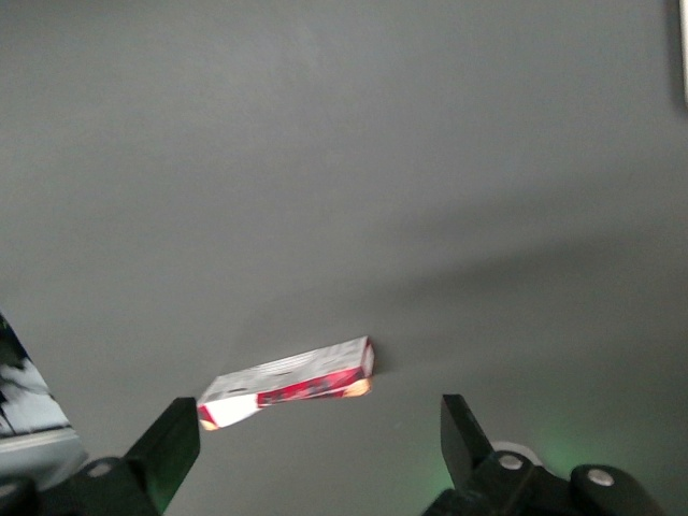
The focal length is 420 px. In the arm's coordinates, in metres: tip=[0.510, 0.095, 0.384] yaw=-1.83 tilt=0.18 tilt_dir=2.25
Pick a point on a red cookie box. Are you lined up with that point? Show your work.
Red cookie box: pixel (288, 384)
Where the gripper would land: (367, 212)
Gap right in the image: about -0.095 m
Gap up in the image: about -0.205 m
Image right, in the arm's axes = (cos(yaw), sin(yaw)) = (cos(-1.83), sin(-1.83)) = (-0.256, -0.967)
Image up, in the arm's axes = (-sin(yaw), cos(yaw)) = (0.967, -0.256)
Move = gap right * image right + gap up * image up = -0.095 * (-0.256, -0.967) + (-0.205) * (0.967, -0.256) = (-0.174, 0.144) m
Target = tip + move = (0.510, 0.095) + (-0.174, 0.144) = (0.336, 0.239) m
Distance to move = sqrt((-0.174)^2 + 0.144^2) = 0.226 m
Lined up (within 0.02 m)? 0.226 >= 0.02, so no
